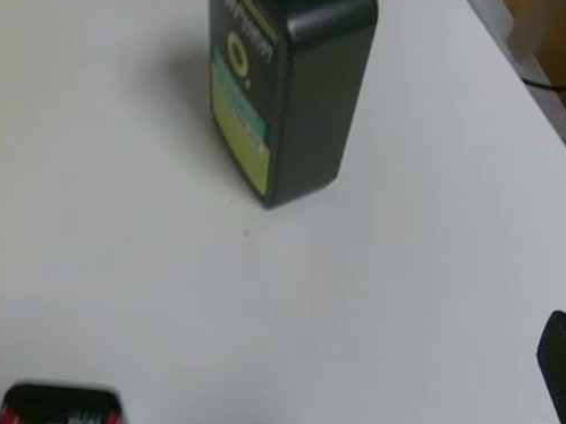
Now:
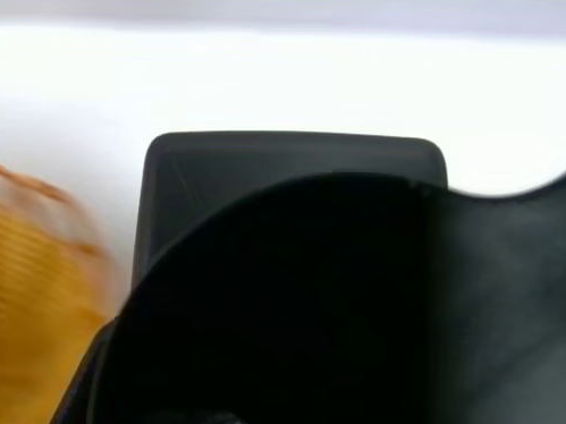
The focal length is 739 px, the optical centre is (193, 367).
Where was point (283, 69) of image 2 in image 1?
out of view
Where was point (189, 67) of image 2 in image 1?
out of view
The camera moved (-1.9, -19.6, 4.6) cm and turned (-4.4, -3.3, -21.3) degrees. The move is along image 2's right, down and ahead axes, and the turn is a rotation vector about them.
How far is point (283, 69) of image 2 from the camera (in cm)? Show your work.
Same point in image 1: out of view, so can't triangulate
Depth ≈ 32.7 cm
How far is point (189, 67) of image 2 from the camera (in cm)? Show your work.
Same point in image 1: out of view, so can't triangulate
Depth ≈ 32.4 cm
